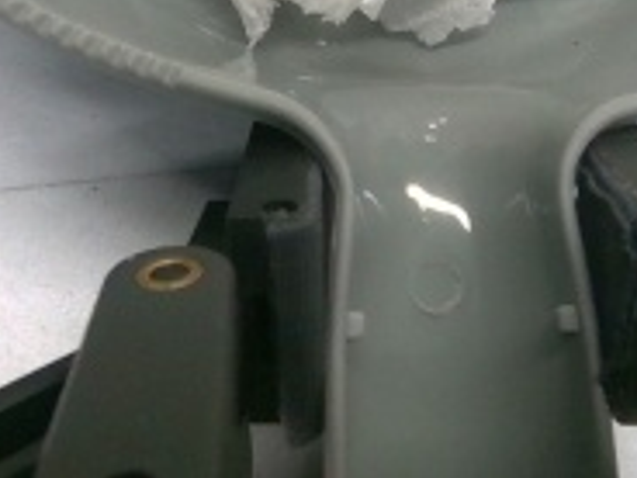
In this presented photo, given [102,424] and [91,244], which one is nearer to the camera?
[102,424]

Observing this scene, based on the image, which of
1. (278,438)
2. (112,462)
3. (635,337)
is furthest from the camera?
(278,438)

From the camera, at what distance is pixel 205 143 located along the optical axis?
0.11 metres

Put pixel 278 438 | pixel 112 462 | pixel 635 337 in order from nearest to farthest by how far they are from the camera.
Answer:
pixel 112 462 → pixel 635 337 → pixel 278 438

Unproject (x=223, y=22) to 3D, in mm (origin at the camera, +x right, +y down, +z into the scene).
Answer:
(-14, -31, 111)

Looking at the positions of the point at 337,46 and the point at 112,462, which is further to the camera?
the point at 337,46

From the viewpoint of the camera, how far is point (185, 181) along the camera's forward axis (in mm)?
110

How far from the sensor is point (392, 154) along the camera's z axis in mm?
94

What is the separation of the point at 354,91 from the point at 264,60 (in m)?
0.01

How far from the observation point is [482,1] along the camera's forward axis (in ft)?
0.35

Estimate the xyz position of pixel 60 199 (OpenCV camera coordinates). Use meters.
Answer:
(-0.035, -0.006, 0.108)

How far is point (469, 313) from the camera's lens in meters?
0.09

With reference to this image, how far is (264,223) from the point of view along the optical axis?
76mm

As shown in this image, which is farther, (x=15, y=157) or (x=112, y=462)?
(x=15, y=157)

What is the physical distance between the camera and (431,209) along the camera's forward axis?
90 millimetres

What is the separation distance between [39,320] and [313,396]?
0.04 m

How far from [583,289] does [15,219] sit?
0.248 ft

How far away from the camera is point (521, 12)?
0.365 ft

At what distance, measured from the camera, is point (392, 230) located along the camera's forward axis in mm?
89

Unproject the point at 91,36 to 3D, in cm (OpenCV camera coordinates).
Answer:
(-2.5, -2.2, 8.5)

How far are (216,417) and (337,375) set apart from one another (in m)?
0.03

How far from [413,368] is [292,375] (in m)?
0.01

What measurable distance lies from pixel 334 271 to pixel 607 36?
2.29 inches
